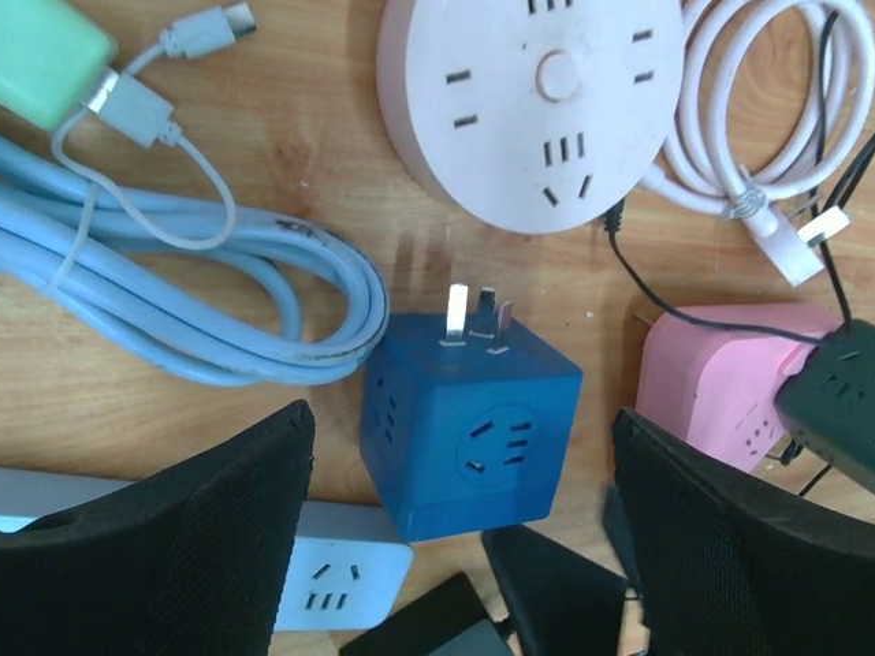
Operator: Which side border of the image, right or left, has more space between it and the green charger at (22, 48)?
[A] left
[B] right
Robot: B
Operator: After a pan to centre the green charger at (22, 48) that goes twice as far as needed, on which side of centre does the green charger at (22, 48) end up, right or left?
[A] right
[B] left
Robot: A
